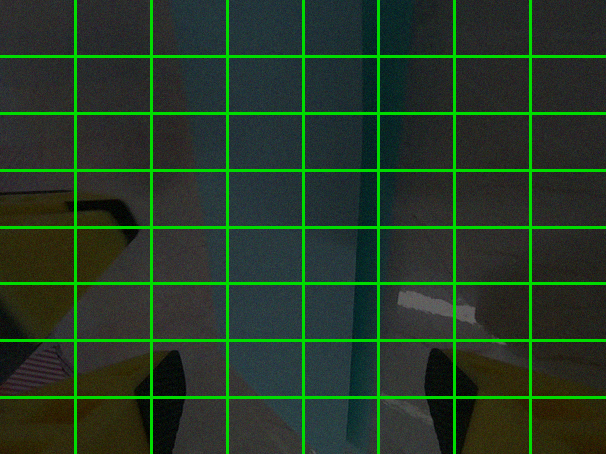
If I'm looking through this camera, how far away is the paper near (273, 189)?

About 0.137 m.

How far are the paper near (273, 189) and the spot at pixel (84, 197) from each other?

About 0.076 m.

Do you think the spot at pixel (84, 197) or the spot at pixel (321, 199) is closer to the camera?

The spot at pixel (321, 199).

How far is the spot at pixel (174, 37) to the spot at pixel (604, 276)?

About 0.161 m.

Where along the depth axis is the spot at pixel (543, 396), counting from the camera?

About 0.068 m.

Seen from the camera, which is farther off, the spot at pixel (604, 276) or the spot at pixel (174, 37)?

The spot at pixel (174, 37).

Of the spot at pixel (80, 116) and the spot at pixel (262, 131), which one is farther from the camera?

The spot at pixel (80, 116).

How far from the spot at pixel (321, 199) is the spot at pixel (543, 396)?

About 0.078 m.

